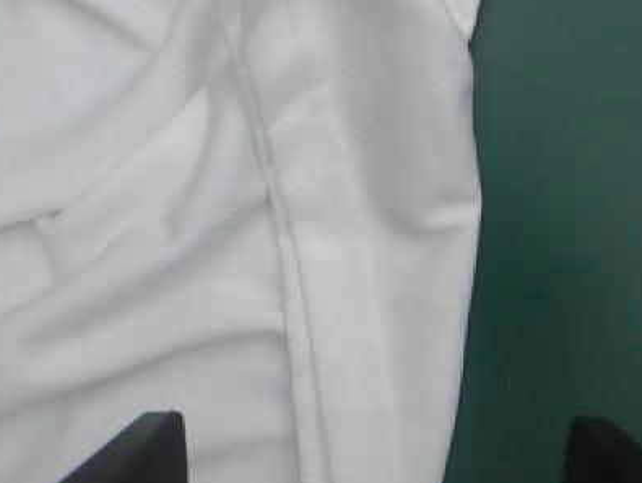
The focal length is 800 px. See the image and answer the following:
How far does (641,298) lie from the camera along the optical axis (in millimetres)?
230

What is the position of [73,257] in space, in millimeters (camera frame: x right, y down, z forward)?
(-78, 5, 261)

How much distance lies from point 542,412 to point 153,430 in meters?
0.16

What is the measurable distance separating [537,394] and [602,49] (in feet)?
0.34

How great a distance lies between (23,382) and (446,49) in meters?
0.17

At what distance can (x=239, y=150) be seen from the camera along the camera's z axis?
244mm

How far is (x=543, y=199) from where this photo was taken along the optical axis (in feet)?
0.77

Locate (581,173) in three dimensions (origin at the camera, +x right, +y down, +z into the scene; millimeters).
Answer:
(76, -20, 231)

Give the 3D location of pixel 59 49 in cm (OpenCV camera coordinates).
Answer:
(-8.1, -5.9, 25.7)

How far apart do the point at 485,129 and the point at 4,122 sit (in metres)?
0.15

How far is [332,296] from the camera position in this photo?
24.0cm

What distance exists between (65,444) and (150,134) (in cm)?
10.5

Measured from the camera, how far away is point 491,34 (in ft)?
0.77

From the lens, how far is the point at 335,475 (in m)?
0.25

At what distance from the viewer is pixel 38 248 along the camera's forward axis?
26.4 cm

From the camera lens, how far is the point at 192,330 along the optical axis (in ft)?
0.84

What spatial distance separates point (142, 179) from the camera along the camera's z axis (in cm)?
25.5

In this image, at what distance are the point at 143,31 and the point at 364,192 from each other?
0.09 m
